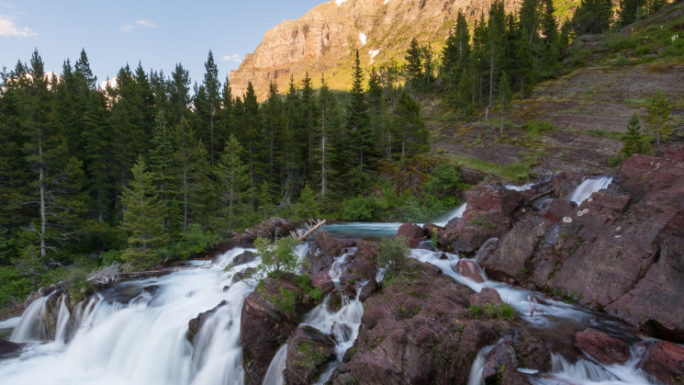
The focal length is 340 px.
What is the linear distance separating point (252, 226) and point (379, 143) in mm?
22149

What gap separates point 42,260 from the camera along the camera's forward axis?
2304 centimetres

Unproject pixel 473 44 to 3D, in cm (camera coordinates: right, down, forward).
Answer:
(2364, -2643, 6446)

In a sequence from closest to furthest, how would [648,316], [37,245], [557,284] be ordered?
1. [648,316]
2. [557,284]
3. [37,245]

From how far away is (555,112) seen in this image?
43.6 m

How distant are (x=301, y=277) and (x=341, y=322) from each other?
232 centimetres

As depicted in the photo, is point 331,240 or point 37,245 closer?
point 331,240

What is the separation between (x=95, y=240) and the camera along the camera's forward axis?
28.1 metres

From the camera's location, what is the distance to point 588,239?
13202 millimetres

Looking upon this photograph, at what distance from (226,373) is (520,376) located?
8.74 meters

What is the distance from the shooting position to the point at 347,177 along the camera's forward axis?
4121 cm

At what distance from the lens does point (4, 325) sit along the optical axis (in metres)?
16.8

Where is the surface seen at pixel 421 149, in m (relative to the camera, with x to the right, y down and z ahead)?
(10.23, -5.37, 44.56)

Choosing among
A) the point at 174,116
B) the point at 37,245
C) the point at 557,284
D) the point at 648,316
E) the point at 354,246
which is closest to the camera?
the point at 648,316

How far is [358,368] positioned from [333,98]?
124 feet

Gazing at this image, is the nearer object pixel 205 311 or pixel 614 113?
pixel 205 311

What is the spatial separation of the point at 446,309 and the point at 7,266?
3021 cm

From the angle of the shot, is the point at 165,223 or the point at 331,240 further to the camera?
the point at 165,223

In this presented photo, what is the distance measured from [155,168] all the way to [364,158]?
23.7 meters

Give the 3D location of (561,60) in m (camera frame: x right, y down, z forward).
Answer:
(37.27, -22.19, 60.90)

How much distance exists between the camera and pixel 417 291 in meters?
11.4

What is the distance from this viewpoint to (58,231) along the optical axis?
961 inches

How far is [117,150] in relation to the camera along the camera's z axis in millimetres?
32074
